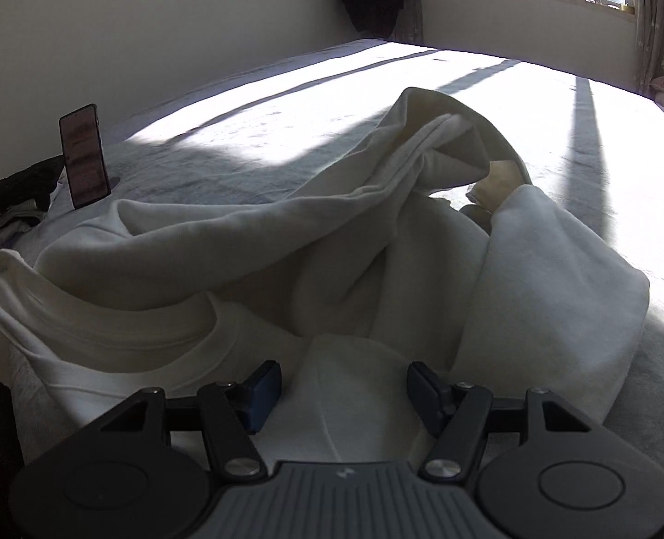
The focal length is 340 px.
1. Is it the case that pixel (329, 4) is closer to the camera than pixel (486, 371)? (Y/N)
N
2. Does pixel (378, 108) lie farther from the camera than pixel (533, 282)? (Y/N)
Y
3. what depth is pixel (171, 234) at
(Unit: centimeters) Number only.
11.7
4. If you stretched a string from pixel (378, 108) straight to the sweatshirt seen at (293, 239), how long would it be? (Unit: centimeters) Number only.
47.6
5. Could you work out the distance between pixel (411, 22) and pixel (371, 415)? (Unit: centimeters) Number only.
272.4
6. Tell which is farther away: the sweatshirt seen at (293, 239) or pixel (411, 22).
pixel (411, 22)
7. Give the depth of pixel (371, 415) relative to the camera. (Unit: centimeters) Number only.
12.0
